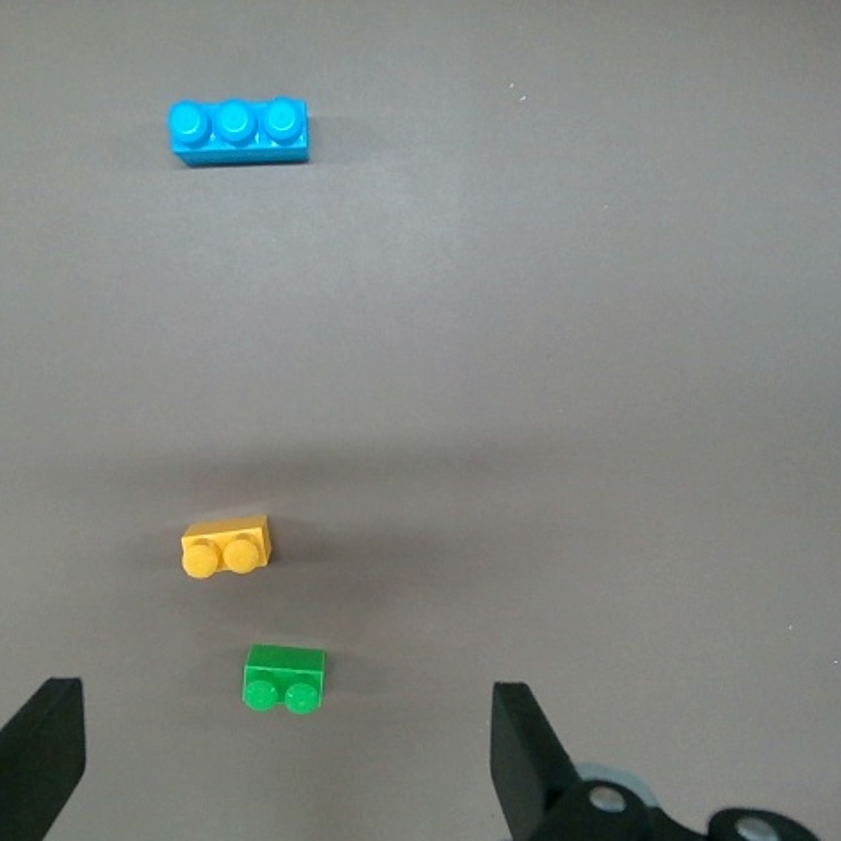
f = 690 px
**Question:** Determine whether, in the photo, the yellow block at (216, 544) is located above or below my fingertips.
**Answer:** Above.

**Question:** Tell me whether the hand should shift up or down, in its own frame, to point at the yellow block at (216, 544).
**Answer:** Down.

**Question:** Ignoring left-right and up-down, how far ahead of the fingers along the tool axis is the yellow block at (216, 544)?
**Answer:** Approximately 35.6 cm.

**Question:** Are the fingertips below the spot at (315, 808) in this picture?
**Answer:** No.

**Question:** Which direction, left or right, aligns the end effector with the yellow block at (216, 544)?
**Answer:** Left.

